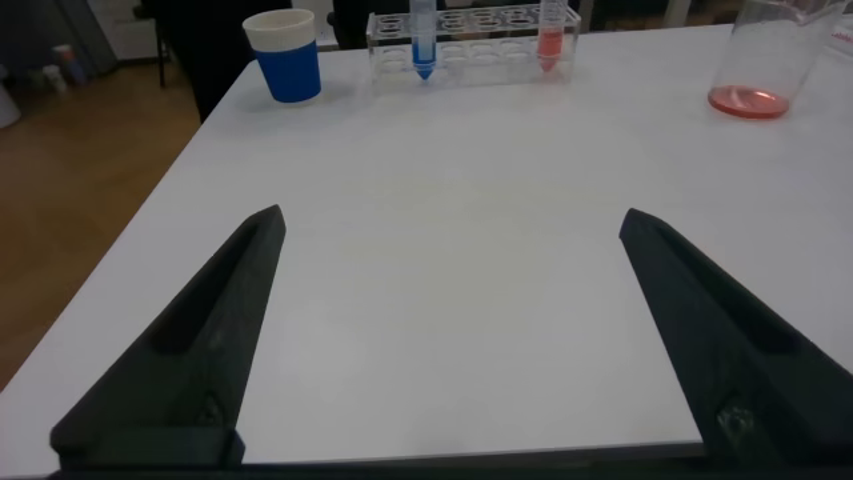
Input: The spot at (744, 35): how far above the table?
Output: 7.6 centimeters
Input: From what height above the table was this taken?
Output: 22.0 centimeters
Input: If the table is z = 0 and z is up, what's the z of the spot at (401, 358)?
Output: 0.0 centimeters
